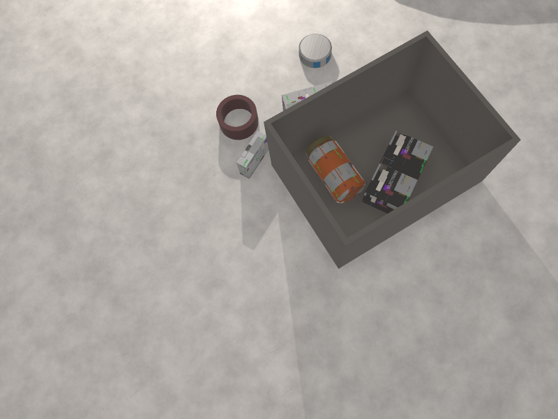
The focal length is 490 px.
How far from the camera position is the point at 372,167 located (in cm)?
116.6

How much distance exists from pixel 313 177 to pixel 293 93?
0.673 ft

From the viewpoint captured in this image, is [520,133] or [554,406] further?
[520,133]

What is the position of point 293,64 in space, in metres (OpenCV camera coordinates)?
(0.039, -0.379, 1.271)

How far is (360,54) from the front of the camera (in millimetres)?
1269

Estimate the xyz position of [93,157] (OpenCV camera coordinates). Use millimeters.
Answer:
(-466, -131, 1222)

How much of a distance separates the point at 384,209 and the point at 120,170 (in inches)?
25.62

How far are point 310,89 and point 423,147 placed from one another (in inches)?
11.76

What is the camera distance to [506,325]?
1.041m

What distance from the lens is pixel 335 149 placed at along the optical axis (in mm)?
1106

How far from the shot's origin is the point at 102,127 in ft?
4.091

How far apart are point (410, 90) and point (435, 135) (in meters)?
0.128

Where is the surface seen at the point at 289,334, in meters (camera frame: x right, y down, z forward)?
(0.022, 0.272, 1.062)

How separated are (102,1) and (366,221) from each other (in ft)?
3.154

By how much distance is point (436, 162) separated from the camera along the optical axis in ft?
3.811

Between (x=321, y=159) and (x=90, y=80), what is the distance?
2.195 feet

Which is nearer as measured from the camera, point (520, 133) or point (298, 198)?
point (298, 198)

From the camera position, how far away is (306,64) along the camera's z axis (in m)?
1.257

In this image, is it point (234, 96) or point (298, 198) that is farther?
point (234, 96)

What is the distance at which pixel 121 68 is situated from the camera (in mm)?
1299

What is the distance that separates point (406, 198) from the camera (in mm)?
1073
